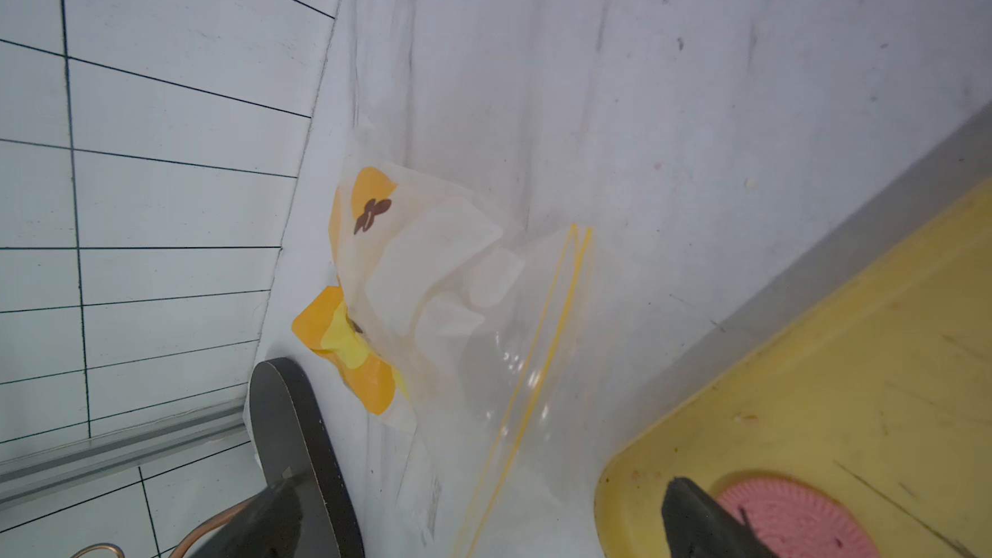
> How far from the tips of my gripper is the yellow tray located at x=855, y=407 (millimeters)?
around 108 mm
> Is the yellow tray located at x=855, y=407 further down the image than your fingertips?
no
